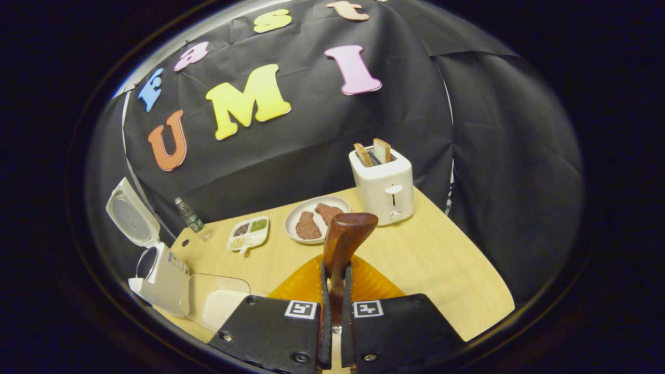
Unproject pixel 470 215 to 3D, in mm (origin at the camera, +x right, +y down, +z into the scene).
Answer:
(714, 148, 650)

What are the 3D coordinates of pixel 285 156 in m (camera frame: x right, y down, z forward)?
(-0.187, -0.151, 0.624)

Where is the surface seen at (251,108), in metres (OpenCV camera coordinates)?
(-0.325, -0.369, 0.534)

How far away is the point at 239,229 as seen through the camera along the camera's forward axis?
512mm

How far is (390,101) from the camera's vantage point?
56.7cm

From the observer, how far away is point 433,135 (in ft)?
2.088

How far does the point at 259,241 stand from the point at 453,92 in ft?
3.338

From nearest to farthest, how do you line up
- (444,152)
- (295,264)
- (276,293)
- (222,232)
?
(276,293) → (295,264) → (222,232) → (444,152)

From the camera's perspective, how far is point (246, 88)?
0.493 m

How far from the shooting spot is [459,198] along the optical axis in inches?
28.54

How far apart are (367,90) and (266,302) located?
2.354 feet

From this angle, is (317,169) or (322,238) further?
(317,169)

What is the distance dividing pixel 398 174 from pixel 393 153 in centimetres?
9.6

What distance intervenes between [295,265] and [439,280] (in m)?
0.308

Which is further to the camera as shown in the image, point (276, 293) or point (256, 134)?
point (256, 134)

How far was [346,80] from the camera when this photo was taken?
1.698ft

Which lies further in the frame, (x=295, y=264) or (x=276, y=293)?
(x=295, y=264)

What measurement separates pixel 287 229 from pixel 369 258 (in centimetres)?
24.6

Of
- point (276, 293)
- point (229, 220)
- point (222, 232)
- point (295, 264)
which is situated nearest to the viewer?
point (276, 293)

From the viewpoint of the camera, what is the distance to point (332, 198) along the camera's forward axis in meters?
0.534

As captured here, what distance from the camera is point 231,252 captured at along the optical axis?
1.386 feet

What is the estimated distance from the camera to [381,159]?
401mm

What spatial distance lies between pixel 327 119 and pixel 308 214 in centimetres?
39.7
